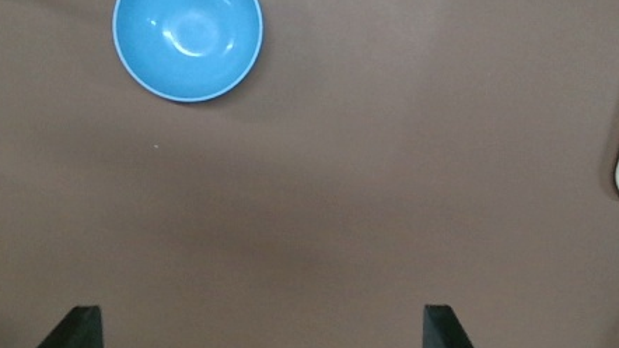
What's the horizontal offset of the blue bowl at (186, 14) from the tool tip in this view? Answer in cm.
9.8 centimeters to the left.
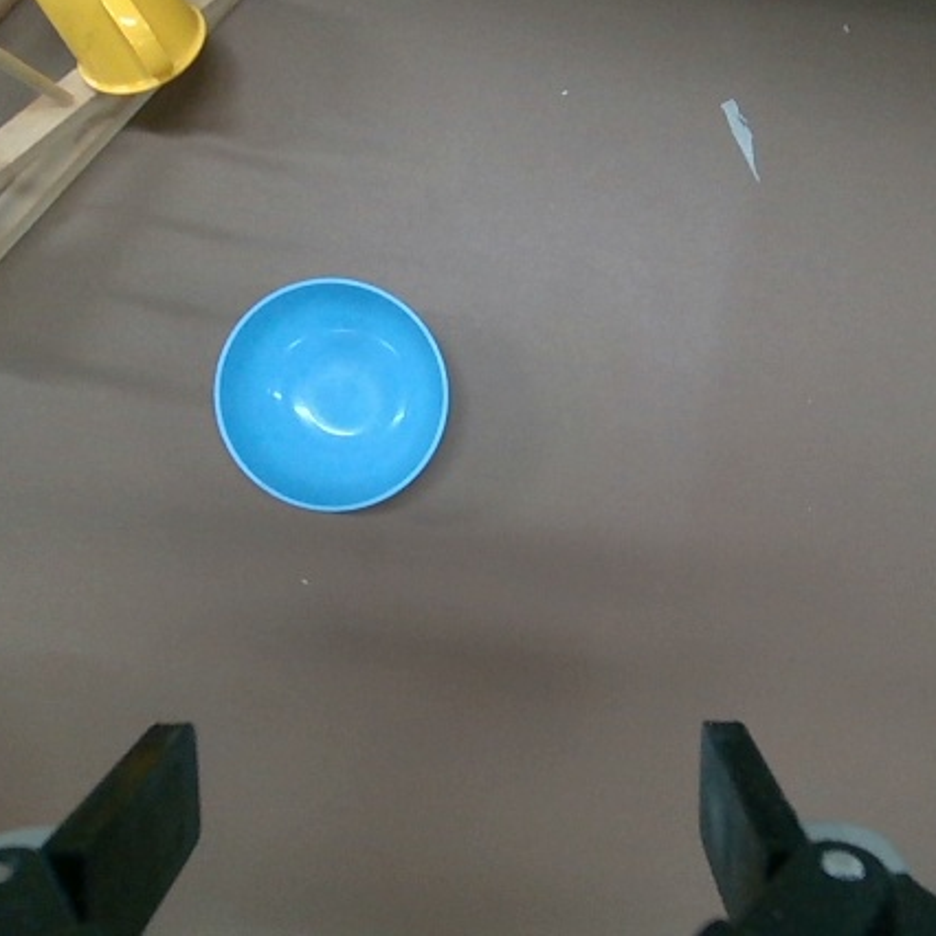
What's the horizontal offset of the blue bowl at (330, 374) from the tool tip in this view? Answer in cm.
9.8 centimeters to the left.
